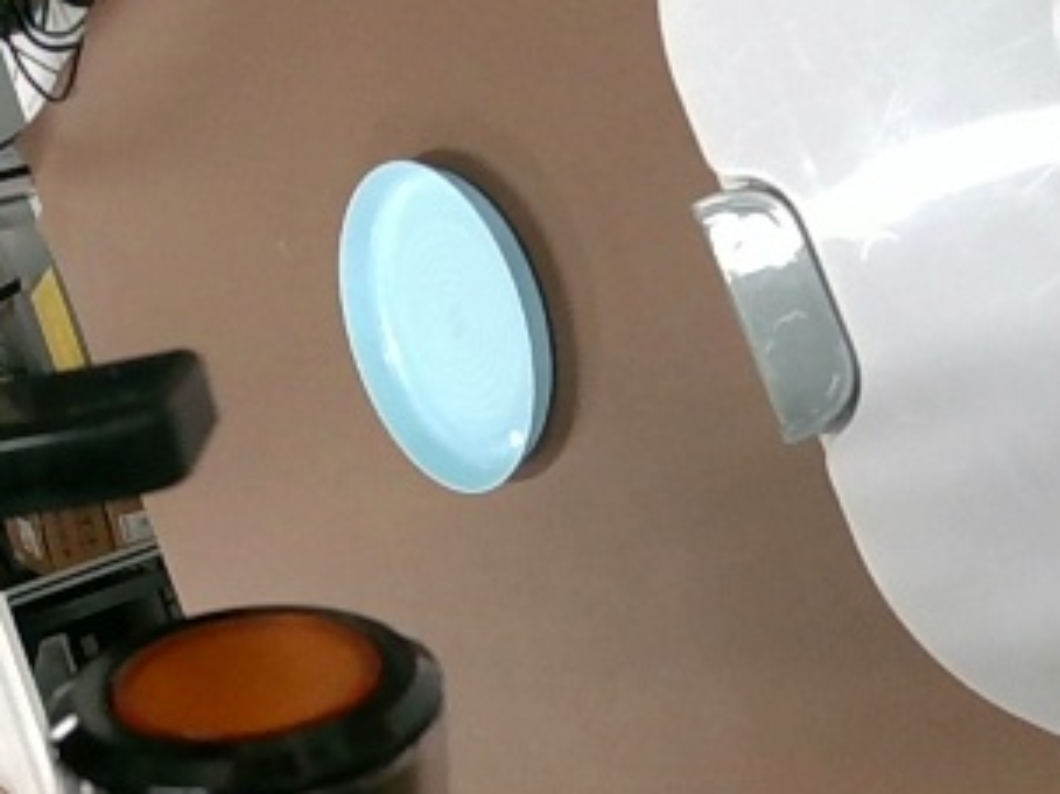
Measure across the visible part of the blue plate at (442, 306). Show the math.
True span ≈ 18.4 cm
Opposite edges: (392, 161), (499, 483)
Span in pixels = √((499 - 392)² + (483 - 161)²) = 339 px
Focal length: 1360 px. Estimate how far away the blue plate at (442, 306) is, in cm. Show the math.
Depth = focal length · true span / span in pixels = 1360 · 18.4 / 339 = 73.8 cm
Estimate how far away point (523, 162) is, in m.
0.658
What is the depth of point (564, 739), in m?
0.775
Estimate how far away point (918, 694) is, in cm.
53.4
